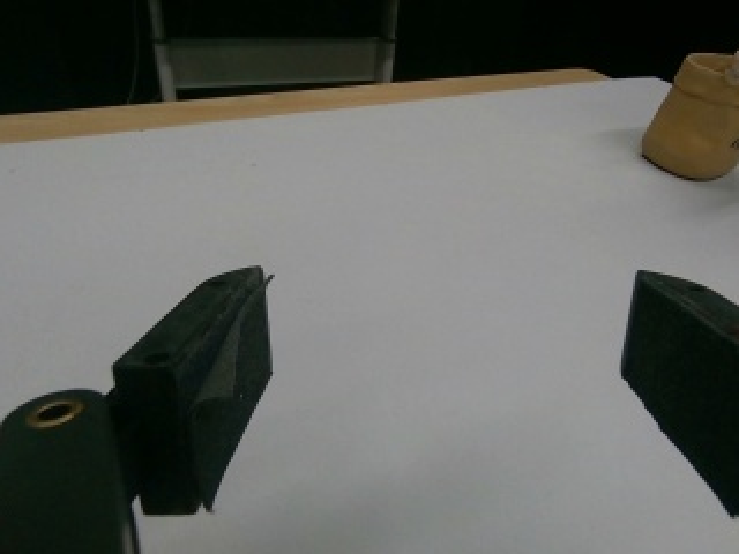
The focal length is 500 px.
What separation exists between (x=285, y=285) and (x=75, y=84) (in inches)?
65.45

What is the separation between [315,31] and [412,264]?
166.0 centimetres

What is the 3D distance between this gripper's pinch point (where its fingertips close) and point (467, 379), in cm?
11.0

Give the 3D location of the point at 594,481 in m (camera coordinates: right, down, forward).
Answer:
(0.084, 0.076, 0.181)

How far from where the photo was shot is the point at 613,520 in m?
0.17

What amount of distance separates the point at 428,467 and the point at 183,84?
1.71 m

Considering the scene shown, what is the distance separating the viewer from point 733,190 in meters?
0.38

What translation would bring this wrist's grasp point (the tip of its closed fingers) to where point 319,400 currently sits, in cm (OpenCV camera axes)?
(-3.5, 4.1, 8.7)

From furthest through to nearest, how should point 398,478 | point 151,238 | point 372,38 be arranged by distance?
point 372,38 → point 151,238 → point 398,478

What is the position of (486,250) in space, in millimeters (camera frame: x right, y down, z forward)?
(68, -15, 290)

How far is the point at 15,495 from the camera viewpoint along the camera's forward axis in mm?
51

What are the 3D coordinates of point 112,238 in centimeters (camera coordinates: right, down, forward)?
(-13.4, -2.0, 26.8)

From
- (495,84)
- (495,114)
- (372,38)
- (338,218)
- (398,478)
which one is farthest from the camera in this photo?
(372,38)

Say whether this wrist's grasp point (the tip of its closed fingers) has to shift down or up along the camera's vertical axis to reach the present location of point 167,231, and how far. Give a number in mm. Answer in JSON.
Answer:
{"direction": "up", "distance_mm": 32}

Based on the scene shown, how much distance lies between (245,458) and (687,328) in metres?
0.15

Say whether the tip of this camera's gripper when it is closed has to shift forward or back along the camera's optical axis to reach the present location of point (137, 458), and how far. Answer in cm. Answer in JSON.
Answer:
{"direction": "back", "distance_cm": 4.5}

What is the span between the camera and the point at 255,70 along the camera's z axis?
5.548 ft

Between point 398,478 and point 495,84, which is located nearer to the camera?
point 398,478

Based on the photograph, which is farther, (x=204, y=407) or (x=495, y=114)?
(x=495, y=114)

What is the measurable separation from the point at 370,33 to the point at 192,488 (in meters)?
1.94

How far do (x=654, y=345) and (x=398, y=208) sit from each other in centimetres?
23.8

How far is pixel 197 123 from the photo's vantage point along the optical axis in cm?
42.7

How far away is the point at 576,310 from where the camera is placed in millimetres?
255

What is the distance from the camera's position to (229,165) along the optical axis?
13.44 inches

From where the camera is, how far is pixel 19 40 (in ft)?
4.54

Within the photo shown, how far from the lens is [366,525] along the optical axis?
16.3 centimetres

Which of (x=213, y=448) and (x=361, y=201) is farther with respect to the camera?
(x=361, y=201)
